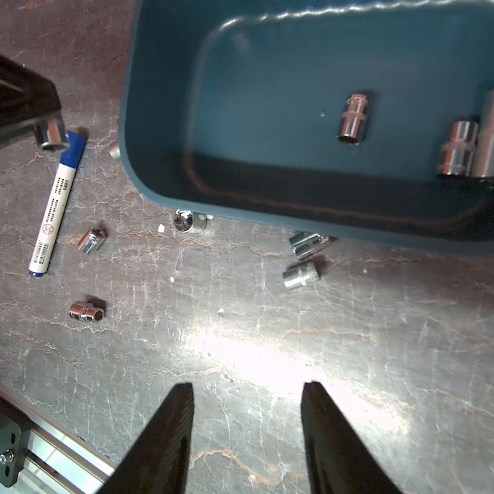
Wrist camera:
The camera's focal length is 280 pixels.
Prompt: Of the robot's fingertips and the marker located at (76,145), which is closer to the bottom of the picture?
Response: the robot's fingertips

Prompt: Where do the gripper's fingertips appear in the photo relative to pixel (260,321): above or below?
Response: below

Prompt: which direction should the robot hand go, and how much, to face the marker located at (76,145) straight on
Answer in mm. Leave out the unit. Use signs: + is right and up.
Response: [-167, 46]

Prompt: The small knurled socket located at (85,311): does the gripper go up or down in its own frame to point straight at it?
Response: down

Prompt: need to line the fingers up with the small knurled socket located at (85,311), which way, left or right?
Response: left

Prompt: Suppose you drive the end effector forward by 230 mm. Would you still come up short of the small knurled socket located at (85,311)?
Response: no

